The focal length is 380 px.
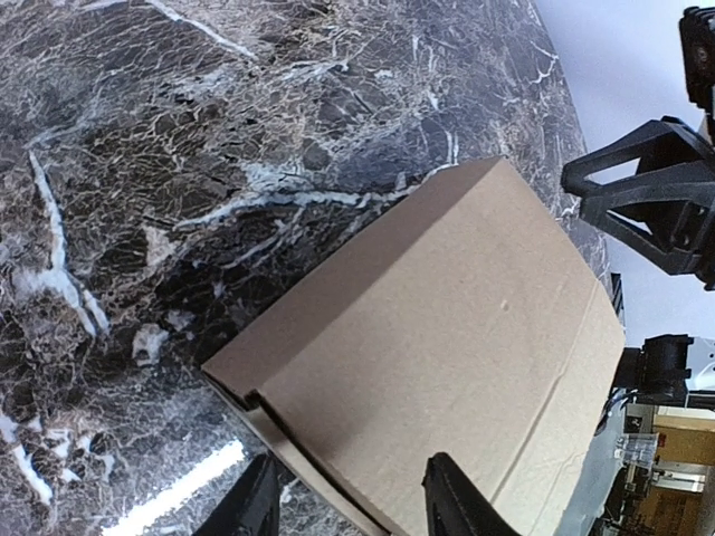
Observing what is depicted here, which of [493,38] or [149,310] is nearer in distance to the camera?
[149,310]

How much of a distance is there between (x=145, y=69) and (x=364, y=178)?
120 mm

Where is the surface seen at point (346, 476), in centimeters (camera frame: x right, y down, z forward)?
(0.0, 6.1, 10.3)

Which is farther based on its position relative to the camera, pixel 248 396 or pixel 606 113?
pixel 606 113

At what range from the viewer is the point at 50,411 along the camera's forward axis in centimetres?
10.2

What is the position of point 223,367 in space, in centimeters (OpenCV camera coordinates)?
(-4.3, 3.5, 12.7)

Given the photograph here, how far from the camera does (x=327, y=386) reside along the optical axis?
0.357 ft

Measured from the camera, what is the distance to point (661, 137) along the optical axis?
0.16 m

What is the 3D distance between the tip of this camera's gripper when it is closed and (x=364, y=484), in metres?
0.02

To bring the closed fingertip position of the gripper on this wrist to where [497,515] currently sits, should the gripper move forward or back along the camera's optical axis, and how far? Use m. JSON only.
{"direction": "back", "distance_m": 0.033}

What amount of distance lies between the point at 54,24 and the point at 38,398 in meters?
0.14

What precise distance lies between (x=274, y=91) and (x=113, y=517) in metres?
0.20

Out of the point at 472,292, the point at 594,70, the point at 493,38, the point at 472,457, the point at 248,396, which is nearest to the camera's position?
the point at 248,396

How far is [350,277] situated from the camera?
5.57 inches

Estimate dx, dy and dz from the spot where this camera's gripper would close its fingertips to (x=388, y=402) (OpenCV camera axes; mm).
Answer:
(10, -12, 23)

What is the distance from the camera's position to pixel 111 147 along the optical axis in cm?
12.0

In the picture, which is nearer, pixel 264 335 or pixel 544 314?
pixel 264 335

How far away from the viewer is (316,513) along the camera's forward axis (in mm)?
171

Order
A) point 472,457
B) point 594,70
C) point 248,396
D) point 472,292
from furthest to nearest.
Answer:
1. point 594,70
2. point 472,292
3. point 472,457
4. point 248,396

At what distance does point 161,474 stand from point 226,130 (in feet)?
0.47

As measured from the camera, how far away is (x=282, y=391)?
102mm

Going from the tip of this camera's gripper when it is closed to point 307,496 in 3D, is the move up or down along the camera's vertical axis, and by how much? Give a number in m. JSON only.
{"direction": "down", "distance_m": 0.059}

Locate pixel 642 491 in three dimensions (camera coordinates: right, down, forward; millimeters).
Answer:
(2741, 2069, 2400)

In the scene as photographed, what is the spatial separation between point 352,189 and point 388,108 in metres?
0.06

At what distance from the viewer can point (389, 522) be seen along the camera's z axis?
106 millimetres

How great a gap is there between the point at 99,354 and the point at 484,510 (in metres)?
0.13

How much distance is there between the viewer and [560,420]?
152 mm
